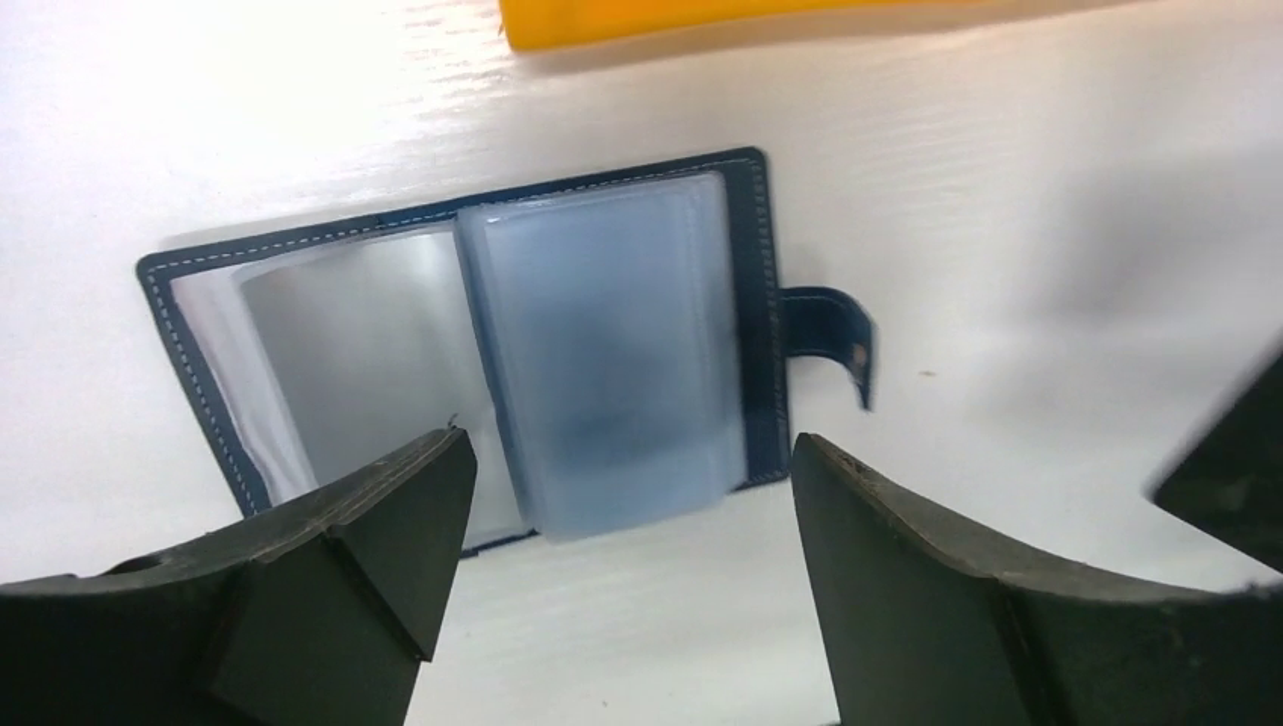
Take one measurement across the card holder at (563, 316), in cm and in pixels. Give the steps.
Physical size ≈ 18.2 cm
Edges: (201, 425), (859, 305)
Size in the image = sqrt((859 - 201)^2 + (425 - 305)^2) = 669 px
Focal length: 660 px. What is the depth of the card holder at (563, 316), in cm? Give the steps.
Depth = focal length * physical size / size in the image = 660 * 18.2 / 669 = 18.0 cm
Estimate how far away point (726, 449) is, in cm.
19.5
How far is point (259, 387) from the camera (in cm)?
17.6
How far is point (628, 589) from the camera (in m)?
0.219
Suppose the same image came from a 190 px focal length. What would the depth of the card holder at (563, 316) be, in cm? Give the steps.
Depth = focal length * physical size / size in the image = 190 * 18.2 / 669 = 5.2 cm
